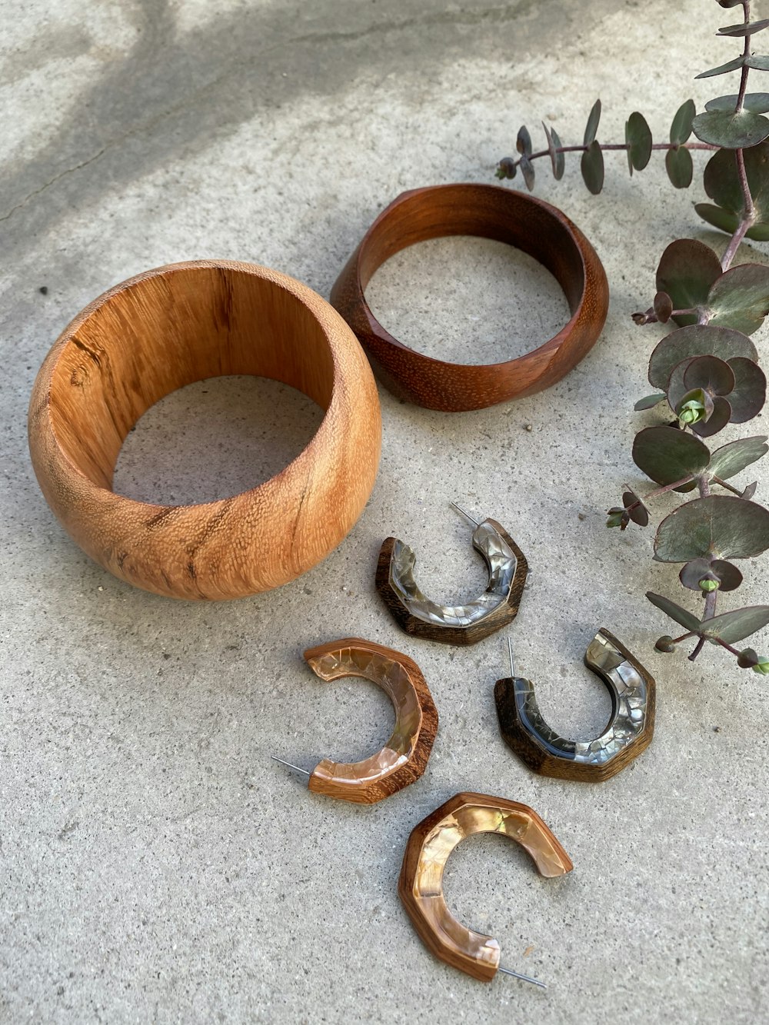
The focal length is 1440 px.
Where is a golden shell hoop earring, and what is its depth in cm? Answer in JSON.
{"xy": [433, 865], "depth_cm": 34.4}
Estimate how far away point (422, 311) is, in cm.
43.7
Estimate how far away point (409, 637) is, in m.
0.377
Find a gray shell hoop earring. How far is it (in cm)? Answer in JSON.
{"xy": [578, 751], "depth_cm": 35.7}
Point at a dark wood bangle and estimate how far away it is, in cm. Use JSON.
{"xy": [485, 224], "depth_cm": 44.5}
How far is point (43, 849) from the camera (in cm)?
35.4
